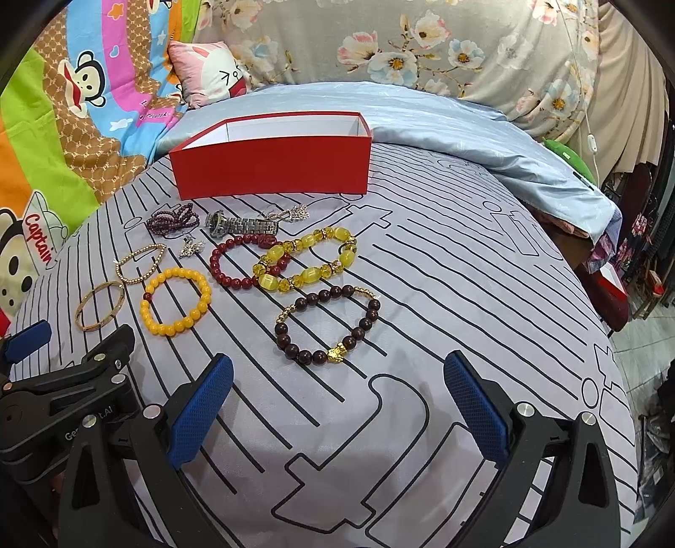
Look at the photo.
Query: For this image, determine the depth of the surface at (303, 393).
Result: Approximately 127 millimeters.
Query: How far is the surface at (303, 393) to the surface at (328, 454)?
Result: Approximately 35 millimeters.
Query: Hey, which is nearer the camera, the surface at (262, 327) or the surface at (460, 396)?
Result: The surface at (460, 396).
